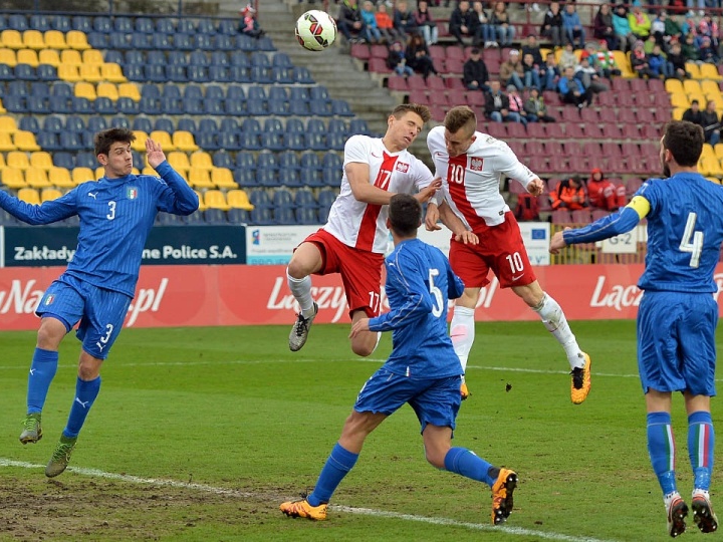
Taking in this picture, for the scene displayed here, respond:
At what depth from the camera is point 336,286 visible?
25116 mm

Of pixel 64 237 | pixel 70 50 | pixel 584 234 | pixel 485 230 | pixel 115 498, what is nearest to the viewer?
pixel 584 234

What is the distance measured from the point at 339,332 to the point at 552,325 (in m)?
11.5

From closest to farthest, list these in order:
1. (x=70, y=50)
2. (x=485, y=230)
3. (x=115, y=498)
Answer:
(x=115, y=498)
(x=485, y=230)
(x=70, y=50)

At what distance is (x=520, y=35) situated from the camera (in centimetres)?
3745

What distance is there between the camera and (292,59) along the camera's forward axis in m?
34.9

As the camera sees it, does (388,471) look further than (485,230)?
No

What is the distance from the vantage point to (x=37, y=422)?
9448 mm

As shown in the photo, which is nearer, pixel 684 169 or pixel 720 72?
pixel 684 169

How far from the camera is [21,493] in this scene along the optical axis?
30.2ft

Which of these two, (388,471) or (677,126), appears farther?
(388,471)

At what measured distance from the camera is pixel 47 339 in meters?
9.56

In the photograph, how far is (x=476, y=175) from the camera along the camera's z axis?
38.9 feet

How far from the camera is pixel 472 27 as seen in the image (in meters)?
35.9

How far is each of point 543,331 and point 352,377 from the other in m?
7.55

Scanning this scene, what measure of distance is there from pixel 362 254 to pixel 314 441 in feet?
4.95

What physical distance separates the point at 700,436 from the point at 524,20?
31.8 meters

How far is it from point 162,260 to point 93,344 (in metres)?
17.0

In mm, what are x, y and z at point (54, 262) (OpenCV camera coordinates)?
(-5372, -150, 26005)

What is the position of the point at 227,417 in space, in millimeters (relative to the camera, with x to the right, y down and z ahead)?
(-1197, 1305, 13242)

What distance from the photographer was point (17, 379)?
54.9 ft

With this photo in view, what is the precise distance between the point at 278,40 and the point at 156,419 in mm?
23092

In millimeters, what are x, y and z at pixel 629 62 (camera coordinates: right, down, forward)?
(6838, -5325, 37763)
